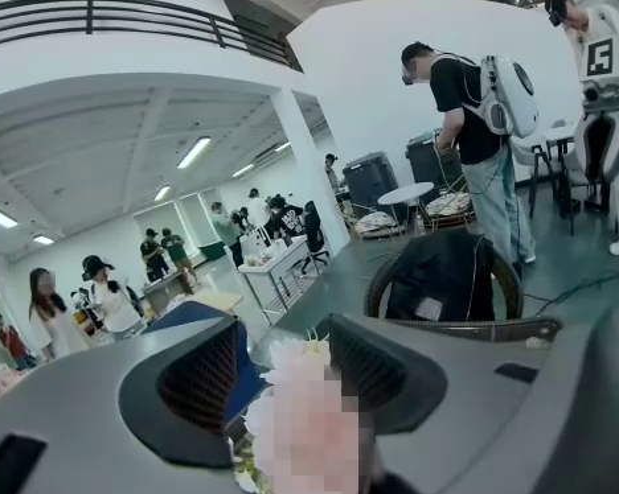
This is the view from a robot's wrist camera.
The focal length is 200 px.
Out of the spot at pixel (226, 135) and the spot at pixel (417, 189), which one is the farther away?
=> The spot at pixel (226, 135).
The spot at pixel (285, 82) — depth?
=> ~7.1 feet.
Depth to the spot at pixel (319, 221), please.
=> ~9.8 feet.
How far does the camera sit from the spot at pixel (446, 312)?
=> ~2.2 feet.
distance from camera to the spot at pixel (421, 267)?
=> ~2.5 feet.
Please report the distance between the lens and the spot at pixel (221, 78).
=> ~4.6 feet.
The spot at pixel (421, 267) from the spot at pixel (417, 189), distance?
=> ~3.7 feet.
